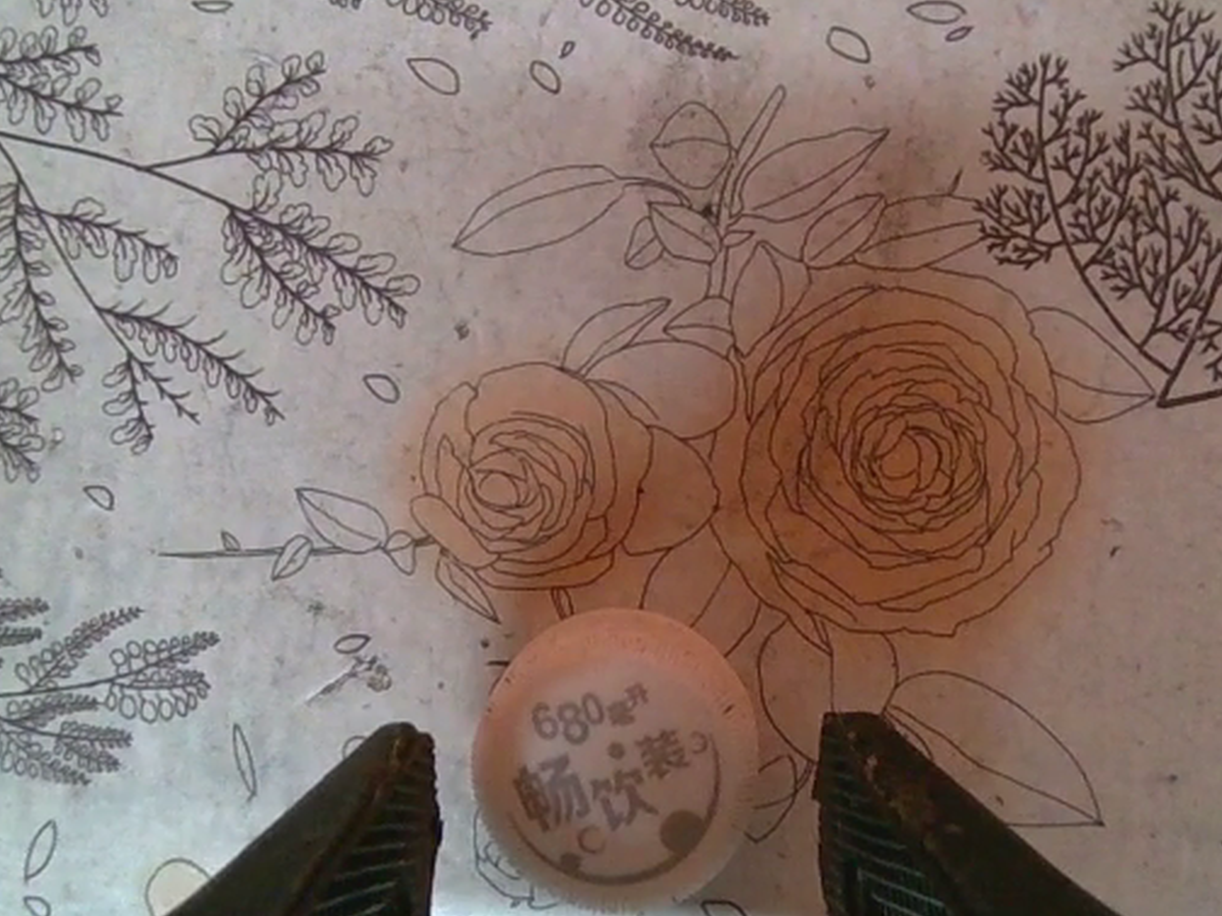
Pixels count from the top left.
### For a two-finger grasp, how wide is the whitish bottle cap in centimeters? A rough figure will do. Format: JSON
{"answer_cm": 3}

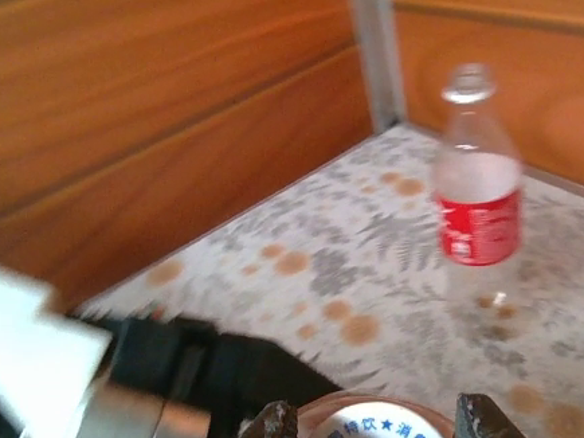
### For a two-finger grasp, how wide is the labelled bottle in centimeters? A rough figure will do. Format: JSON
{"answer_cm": 7}

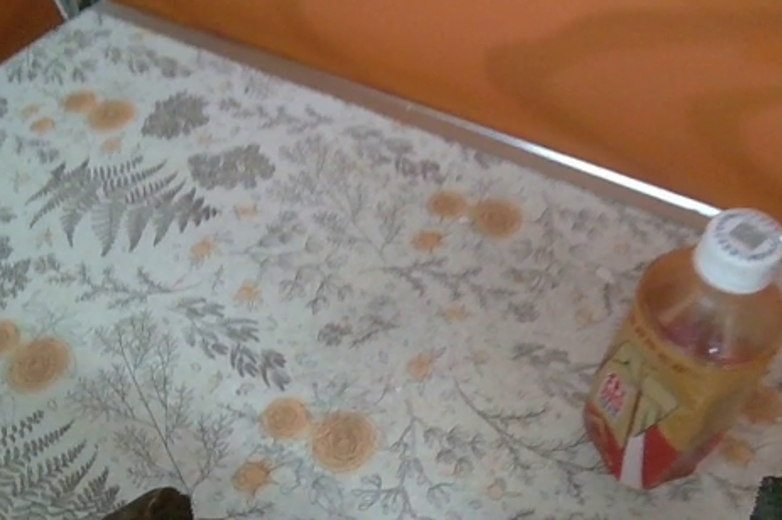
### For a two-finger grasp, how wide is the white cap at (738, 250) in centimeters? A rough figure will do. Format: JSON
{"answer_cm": 3}

